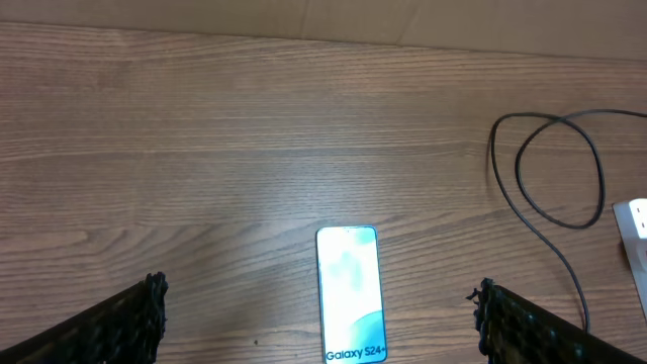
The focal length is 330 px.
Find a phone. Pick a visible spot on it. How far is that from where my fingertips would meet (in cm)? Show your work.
Where the fingertips would meet: pixel (321, 299), depth ≈ 9.5 cm
Phone: pixel (325, 295), depth ≈ 38.1 cm
Forward = object depth - fingertip depth = 38.1 - 9.5 = 28.6 cm
Right of the fingertips ≈ 0.2 cm
Down from the fingertips ≈ 9.7 cm
Total distance = √(forward² + right² + down²) = √(28.6² + 0.2² + 9.7²) = 30.2 cm
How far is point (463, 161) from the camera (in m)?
0.467
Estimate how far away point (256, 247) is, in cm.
38.6
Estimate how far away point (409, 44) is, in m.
0.493
